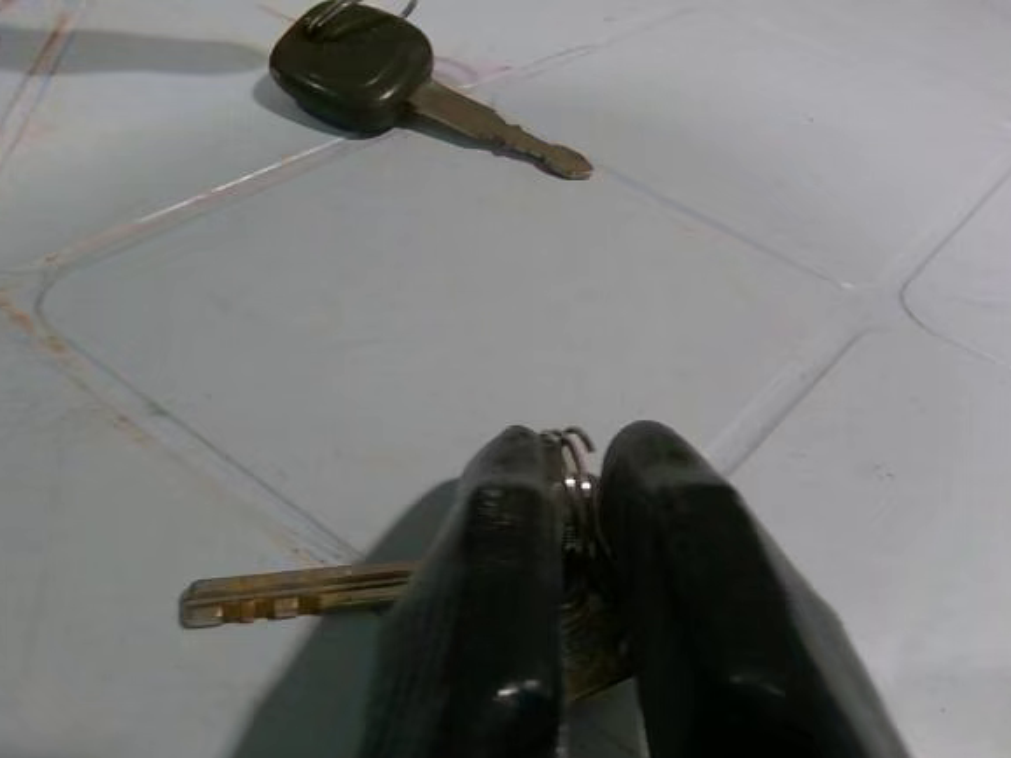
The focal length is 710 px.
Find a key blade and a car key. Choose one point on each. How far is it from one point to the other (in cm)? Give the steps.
Key blade: at (434, 100), depth ≈ 17.7 cm
Car key: at (361, 70), depth ≈ 16.9 cm
Offset across the image ≈ 1.7 cm
Depth offset = 17.7 - 16.9 = 0.8 cm
Straight-line distance = √(offset across the image² + depth offset²) = √(1.7² + 0.8²) = 1.9 cm
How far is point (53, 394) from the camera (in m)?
0.11
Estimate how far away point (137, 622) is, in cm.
9.2
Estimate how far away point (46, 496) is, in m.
0.10
